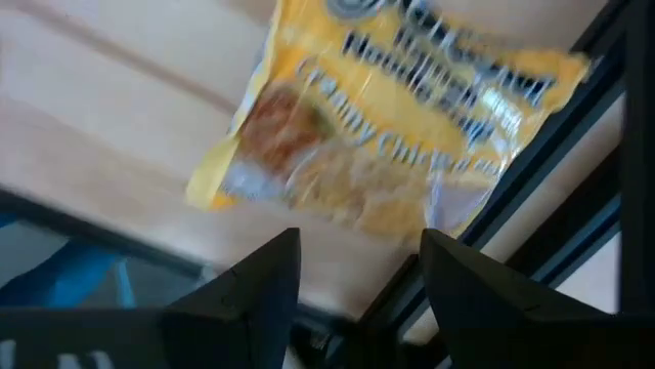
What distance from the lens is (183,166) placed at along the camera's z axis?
0.177m

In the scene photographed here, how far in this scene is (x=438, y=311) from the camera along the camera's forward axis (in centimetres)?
9.0

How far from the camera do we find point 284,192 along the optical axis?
0.134 metres

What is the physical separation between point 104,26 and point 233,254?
133 millimetres

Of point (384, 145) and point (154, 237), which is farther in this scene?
point (154, 237)

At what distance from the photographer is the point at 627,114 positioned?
5.22 inches

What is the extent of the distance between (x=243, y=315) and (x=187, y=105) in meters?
0.134

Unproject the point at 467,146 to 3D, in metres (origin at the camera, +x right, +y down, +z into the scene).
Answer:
(0.053, -0.016, 0.129)

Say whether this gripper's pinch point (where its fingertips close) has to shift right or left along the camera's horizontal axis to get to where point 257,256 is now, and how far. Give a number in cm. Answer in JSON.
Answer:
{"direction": "left", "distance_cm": 2.9}

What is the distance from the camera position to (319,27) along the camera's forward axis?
0.345 ft

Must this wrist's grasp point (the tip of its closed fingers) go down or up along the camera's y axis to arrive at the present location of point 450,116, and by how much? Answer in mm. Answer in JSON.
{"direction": "up", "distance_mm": 44}

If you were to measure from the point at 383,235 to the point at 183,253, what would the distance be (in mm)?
126

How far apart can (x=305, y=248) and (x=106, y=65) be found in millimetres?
137

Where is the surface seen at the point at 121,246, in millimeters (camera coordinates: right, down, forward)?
(-127, 36, 197)

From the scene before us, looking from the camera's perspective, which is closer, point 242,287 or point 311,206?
point 242,287

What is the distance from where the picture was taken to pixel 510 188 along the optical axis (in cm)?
15.8

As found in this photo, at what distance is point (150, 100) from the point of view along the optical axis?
0.526 ft

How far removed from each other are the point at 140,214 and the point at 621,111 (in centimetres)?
24.6

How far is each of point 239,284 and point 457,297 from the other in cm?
5.1

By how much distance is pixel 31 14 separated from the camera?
5.66 inches

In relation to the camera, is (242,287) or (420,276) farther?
(420,276)

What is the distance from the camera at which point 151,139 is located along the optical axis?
17.0 cm

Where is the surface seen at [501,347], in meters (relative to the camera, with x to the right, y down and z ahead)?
(0.033, 0.031, 0.063)

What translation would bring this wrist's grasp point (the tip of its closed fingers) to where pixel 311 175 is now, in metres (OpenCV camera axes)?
(-0.018, -0.023, 0.022)

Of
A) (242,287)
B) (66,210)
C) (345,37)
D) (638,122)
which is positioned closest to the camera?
(242,287)

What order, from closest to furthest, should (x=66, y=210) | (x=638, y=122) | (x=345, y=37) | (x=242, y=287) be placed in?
1. (x=242, y=287)
2. (x=345, y=37)
3. (x=638, y=122)
4. (x=66, y=210)

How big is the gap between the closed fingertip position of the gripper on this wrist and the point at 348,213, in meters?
0.034
